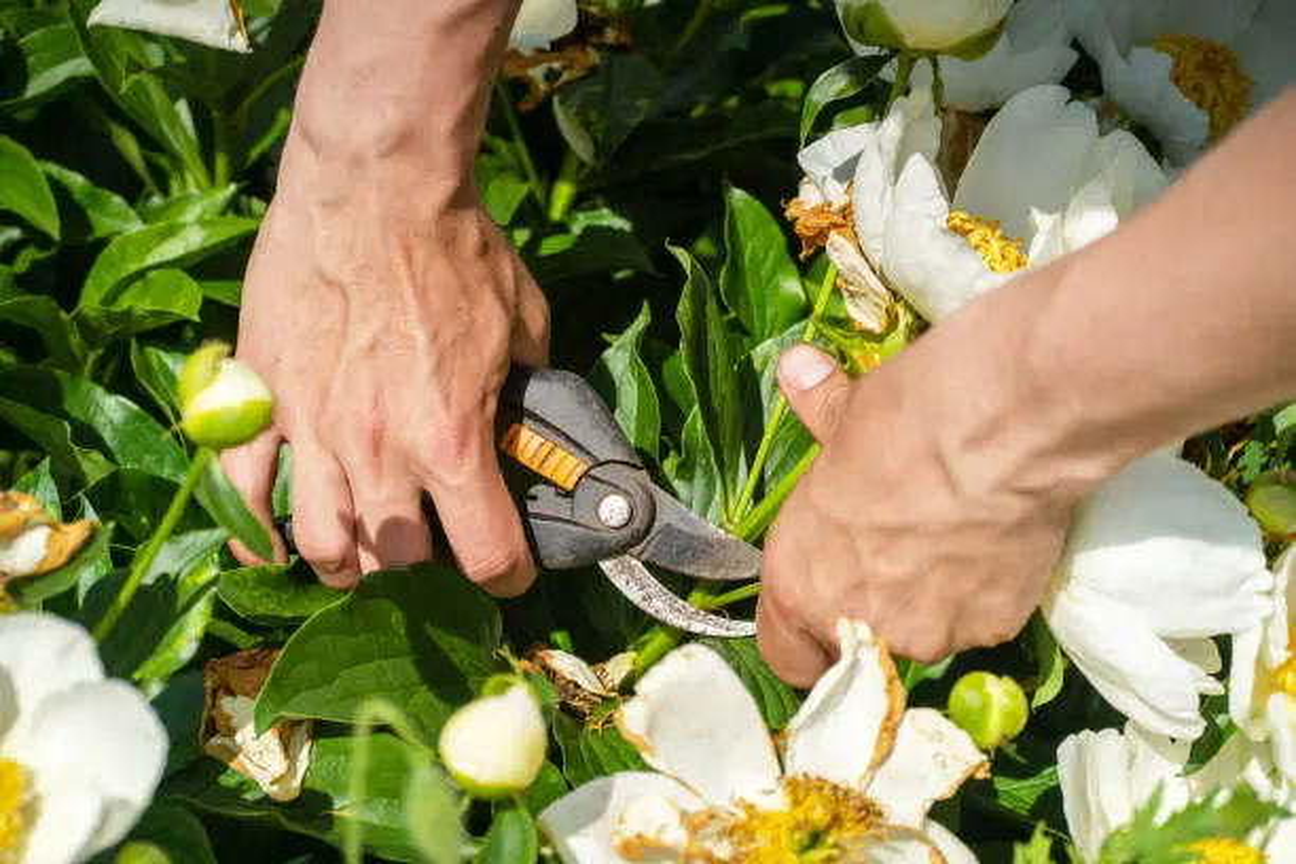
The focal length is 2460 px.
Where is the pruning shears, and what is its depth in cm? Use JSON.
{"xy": [606, 502], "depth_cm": 84.2}
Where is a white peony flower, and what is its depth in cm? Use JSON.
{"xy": [1157, 589], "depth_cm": 77.3}
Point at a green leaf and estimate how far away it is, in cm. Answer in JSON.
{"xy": [710, 371], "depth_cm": 89.8}
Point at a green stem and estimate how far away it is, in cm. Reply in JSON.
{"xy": [780, 405], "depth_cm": 89.6}
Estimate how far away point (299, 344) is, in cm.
81.2
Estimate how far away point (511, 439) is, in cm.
84.2
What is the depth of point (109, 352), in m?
0.992
